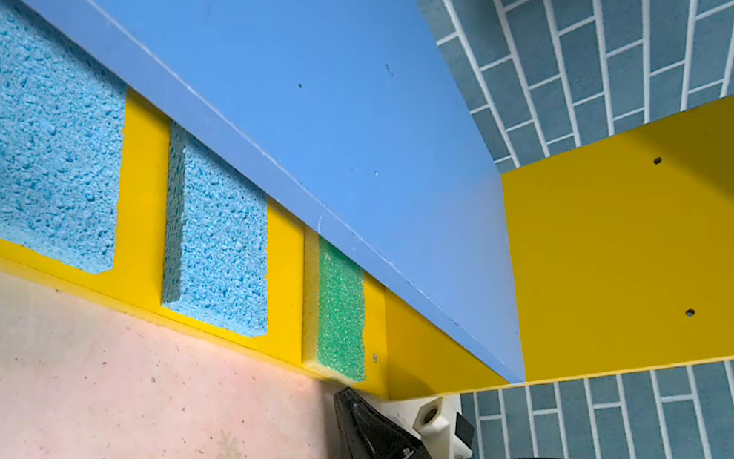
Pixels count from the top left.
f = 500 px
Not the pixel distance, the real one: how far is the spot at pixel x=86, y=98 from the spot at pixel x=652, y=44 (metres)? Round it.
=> 0.61
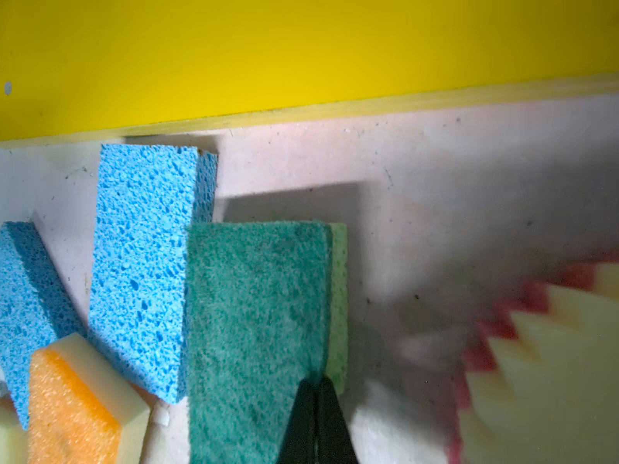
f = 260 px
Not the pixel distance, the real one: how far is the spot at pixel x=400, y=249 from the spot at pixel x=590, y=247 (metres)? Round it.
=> 0.06
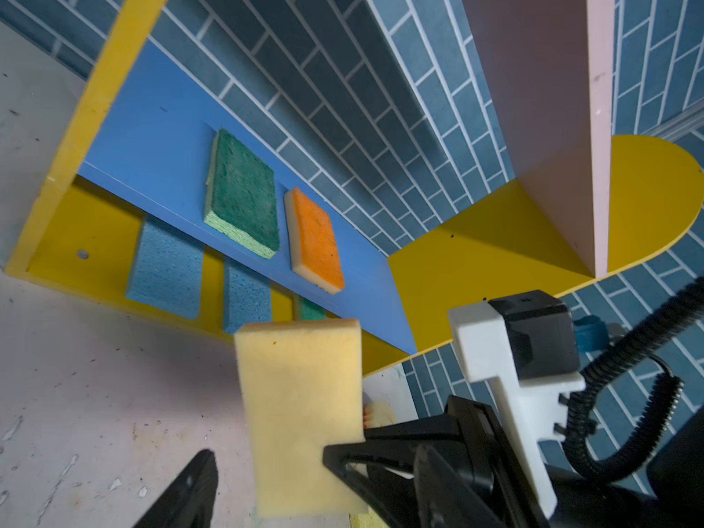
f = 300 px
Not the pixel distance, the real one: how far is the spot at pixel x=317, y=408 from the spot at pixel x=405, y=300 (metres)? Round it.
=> 0.43
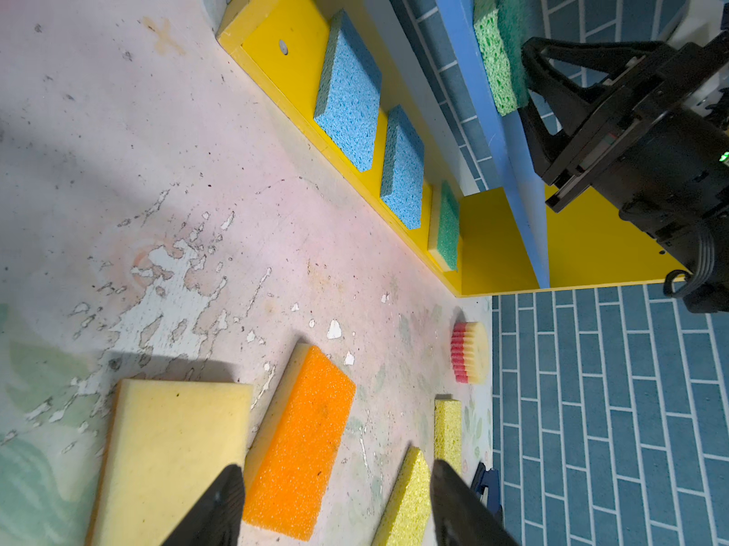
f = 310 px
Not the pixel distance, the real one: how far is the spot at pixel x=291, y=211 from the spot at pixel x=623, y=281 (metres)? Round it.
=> 0.48
